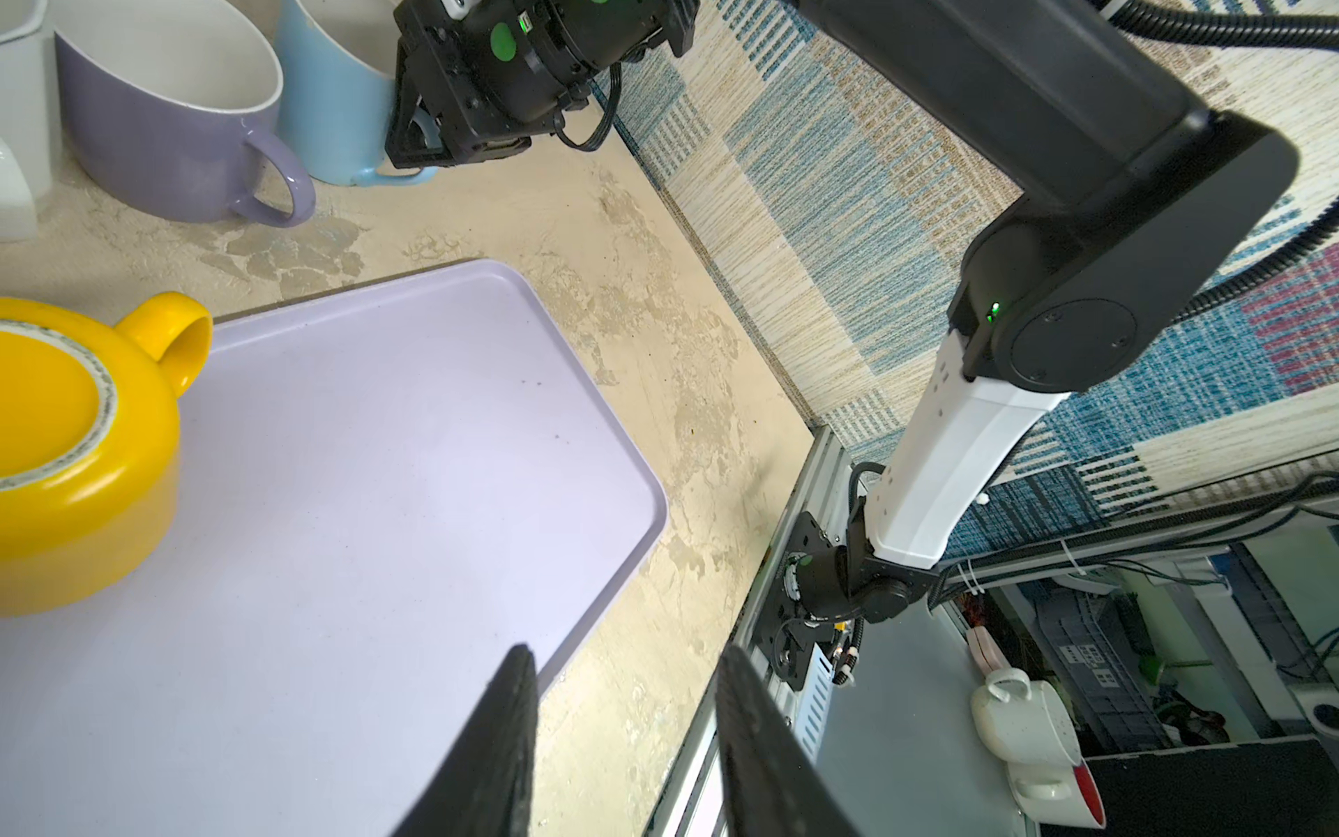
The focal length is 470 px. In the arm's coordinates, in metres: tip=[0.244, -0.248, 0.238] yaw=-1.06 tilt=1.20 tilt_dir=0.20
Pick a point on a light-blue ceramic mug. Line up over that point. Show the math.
Light-blue ceramic mug: at (333, 88)
Where the gripper would land: (364, 733)
Offset right in the picture ≈ -0.132 m
Offset up in the picture ≈ 0.295 m
Picture right, in the arm's axes = (cos(yaw), sin(yaw)) = (cos(-1.06), sin(-1.06)) = (0.489, -0.872)
Picture up, in the arm's axes = (-sin(yaw), cos(yaw)) = (0.872, 0.489)
Move = offset right · picture right + offset up · picture up = -0.132 · (0.489, -0.872) + 0.295 · (0.872, 0.489) = (0.193, 0.259) m
Target = tip + move = (0.244, -0.248) + (0.193, 0.259) = (0.437, 0.011) m
Length of the move = √(0.193² + 0.259²) = 0.323 m
Lined up before the move (within 0.02 m)? 0.323 ≥ 0.02, so no
